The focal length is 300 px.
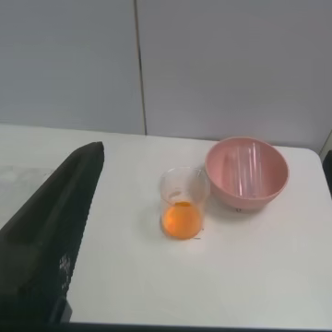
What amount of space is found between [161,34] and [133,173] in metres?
0.262

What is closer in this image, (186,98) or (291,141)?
(186,98)

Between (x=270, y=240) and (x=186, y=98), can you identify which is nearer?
(x=270, y=240)

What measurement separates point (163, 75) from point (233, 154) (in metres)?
0.201

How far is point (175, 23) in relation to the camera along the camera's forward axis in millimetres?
485

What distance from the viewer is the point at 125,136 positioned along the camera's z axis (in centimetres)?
67.9

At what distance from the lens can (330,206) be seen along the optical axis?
21.37 inches

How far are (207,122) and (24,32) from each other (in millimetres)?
373

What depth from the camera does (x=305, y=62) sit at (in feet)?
1.648

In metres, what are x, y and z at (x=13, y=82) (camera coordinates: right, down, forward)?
(-0.303, -0.166, 0.619)

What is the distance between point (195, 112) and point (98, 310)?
1.307ft

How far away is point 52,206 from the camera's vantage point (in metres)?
0.091

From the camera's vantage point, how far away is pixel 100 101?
24.70 inches

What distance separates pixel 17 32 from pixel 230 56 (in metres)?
0.371

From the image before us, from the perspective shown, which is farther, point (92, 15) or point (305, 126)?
point (305, 126)

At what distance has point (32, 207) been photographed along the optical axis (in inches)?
3.48

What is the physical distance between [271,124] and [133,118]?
0.293 meters

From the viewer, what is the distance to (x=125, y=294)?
1.487ft

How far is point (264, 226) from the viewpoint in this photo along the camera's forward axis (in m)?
0.519

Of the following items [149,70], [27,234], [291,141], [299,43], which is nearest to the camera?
[27,234]

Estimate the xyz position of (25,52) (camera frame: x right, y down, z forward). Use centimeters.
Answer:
(-25.4, -20.5, 56.3)

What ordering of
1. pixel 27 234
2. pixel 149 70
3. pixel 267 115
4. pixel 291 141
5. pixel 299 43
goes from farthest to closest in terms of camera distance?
pixel 291 141 → pixel 267 115 → pixel 149 70 → pixel 299 43 → pixel 27 234

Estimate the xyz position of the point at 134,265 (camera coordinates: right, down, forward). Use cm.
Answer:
(-5.0, 16.0, 48.1)
